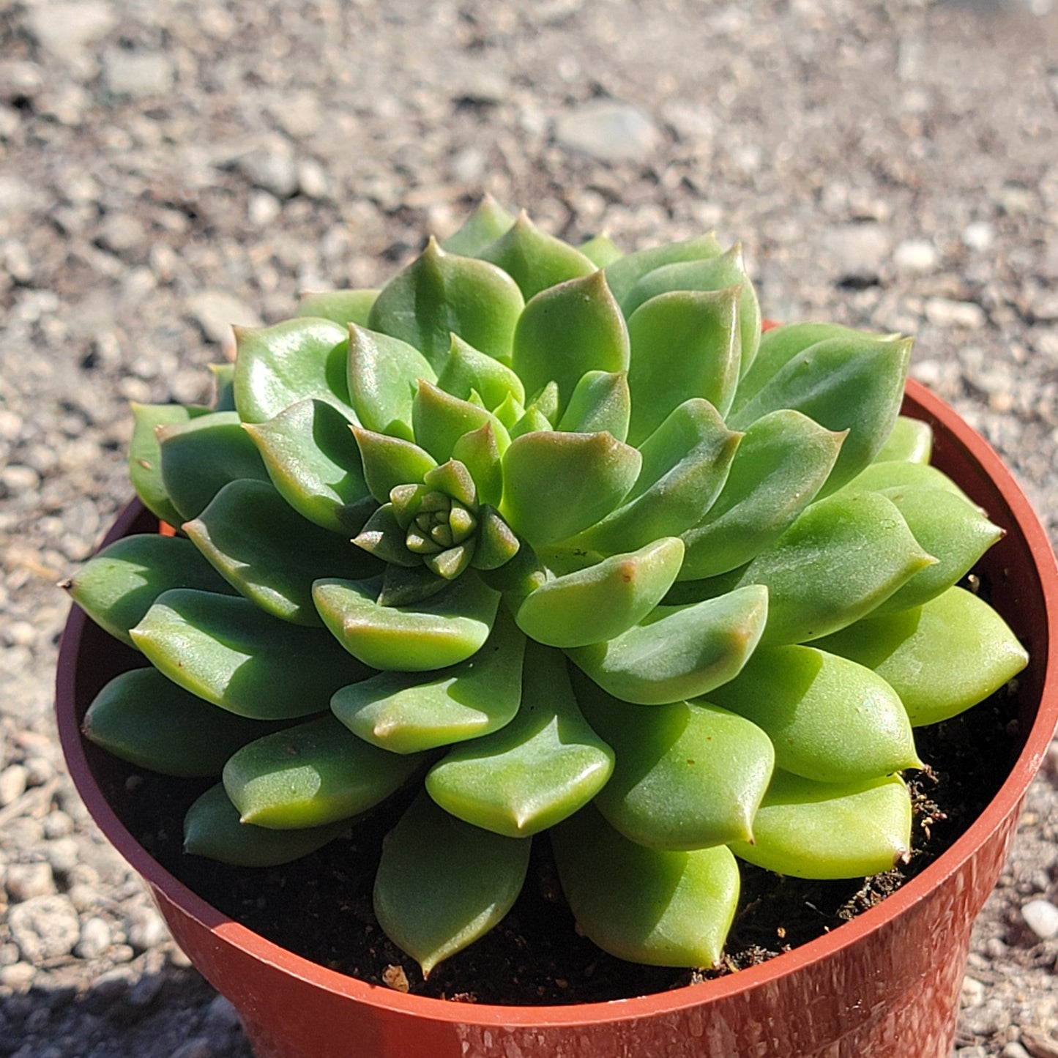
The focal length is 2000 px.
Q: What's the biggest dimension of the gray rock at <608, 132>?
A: around 0.022 m
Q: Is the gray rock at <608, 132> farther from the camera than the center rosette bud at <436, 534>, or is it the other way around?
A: the gray rock
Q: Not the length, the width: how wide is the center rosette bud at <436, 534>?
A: around 0.012 m
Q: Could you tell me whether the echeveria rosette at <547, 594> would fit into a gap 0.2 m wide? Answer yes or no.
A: yes
